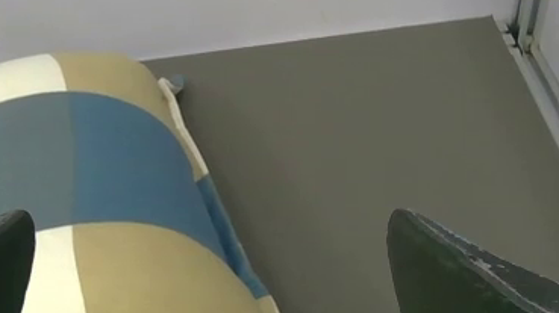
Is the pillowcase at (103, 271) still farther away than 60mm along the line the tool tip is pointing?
Yep.

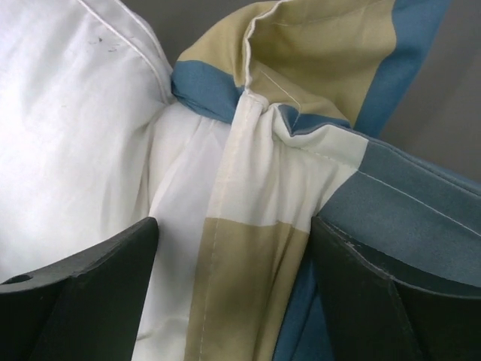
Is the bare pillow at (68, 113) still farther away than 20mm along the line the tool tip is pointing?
Yep.

